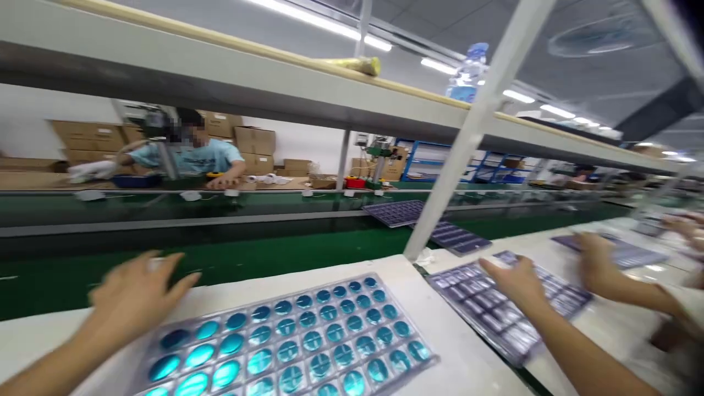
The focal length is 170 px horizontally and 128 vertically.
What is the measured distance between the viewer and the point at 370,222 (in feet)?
2.400

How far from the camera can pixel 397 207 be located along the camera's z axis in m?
0.844

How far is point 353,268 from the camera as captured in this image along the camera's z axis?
436mm

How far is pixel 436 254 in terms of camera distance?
0.527m

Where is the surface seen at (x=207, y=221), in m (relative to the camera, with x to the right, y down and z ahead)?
(-0.719, 0.153, 0.863)

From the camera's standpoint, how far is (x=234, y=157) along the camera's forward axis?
115.4cm

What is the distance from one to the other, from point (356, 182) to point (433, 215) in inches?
29.45

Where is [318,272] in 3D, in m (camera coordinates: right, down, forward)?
(-0.078, 0.233, 0.407)

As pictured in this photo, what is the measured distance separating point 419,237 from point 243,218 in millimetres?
868

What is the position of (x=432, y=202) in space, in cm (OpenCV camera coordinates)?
(19.0, 1.3, 40.5)

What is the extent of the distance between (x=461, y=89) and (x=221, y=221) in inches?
44.49

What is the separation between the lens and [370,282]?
397 millimetres

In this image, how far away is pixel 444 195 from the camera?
1.268ft

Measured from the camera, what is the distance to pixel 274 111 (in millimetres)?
725

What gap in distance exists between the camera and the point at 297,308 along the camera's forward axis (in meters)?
0.319
